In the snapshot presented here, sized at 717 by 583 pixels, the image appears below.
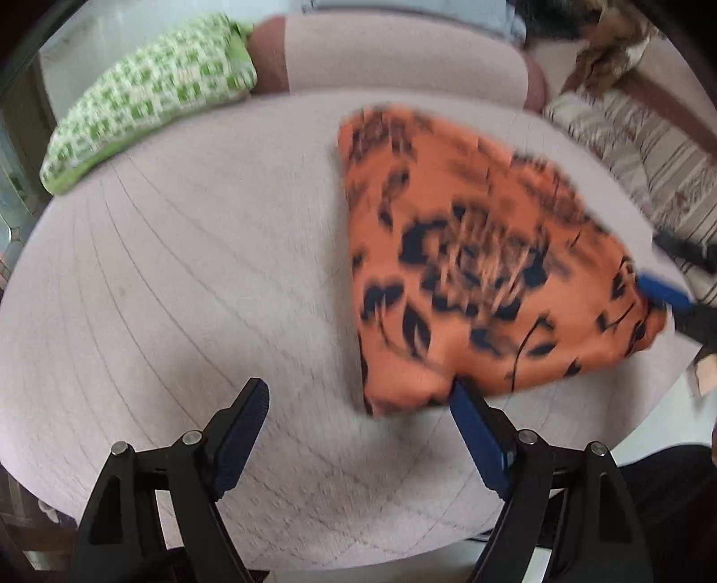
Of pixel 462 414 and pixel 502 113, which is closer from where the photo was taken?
pixel 462 414

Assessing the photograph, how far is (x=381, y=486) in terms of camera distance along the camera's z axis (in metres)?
0.11

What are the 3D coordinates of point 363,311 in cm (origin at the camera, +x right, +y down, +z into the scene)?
(0.3, 0.2, 11.8)

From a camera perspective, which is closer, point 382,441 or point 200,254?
point 382,441

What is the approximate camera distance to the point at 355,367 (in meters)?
0.15

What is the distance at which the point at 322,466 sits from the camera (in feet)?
0.37

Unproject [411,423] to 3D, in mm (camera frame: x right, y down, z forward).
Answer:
(27, 57, 127)

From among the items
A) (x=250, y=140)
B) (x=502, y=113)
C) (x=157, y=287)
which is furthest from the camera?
(x=502, y=113)

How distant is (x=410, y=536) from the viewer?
0.10 m

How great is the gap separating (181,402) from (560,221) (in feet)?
0.86

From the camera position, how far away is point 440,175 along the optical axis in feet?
0.47

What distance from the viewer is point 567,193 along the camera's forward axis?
15.9 cm

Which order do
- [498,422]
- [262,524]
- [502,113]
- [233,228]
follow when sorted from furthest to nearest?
[502,113]
[233,228]
[262,524]
[498,422]

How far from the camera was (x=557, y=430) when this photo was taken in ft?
0.42

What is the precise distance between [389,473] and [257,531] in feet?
0.24

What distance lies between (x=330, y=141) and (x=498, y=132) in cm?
28.8

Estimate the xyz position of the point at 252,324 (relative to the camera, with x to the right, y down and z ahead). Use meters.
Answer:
(-0.062, 0.010, 0.155)

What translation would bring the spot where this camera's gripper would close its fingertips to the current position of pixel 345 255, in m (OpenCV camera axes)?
(-0.008, -0.071, 0.056)

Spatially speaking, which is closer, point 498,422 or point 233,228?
point 498,422

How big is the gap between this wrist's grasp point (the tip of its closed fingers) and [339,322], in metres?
0.04

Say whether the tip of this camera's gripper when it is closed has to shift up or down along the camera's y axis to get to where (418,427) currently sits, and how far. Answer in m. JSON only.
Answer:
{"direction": "down", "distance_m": 0.025}

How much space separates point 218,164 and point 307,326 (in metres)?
0.24

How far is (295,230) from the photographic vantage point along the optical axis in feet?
0.65

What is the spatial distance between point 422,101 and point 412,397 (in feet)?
1.73

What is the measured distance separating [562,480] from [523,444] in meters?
0.02

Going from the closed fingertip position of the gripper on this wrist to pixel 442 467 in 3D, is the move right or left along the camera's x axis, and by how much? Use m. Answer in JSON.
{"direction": "right", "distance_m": 0.042}

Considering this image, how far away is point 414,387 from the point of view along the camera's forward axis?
0.328 feet
